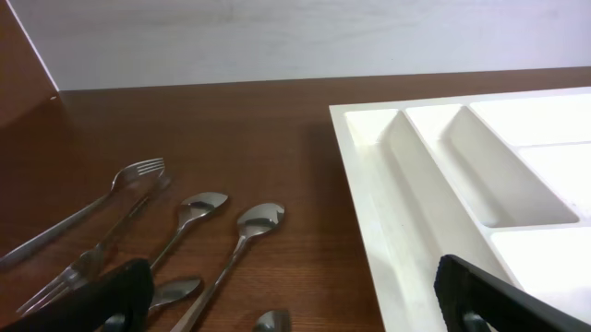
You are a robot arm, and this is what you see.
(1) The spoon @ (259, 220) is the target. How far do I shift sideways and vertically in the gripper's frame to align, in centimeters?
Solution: The gripper should go 3.8 centimeters left and 11.8 centimeters down.
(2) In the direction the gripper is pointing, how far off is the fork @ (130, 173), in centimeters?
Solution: Approximately 28.3 centimeters.
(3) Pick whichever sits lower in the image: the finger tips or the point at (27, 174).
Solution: In the image, the finger tips appear lower than the point at (27, 174).
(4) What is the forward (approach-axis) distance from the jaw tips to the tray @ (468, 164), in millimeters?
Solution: Close to 259 millimeters.
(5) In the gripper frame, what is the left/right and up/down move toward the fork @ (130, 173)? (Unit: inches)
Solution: The sideways and vertical offset from the gripper's axis to the fork @ (130, 173) is 8.7 inches left and 4.4 inches down.
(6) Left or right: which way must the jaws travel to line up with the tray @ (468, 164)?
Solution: Right, I think.
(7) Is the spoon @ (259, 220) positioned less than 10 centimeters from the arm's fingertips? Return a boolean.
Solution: false
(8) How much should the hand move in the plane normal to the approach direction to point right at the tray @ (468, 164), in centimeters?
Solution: The alignment correction needed for the tray @ (468, 164) in the end effector's frame is 21.0 centimeters right and 8.6 centimeters down.
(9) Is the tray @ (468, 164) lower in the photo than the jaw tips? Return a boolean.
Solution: False.
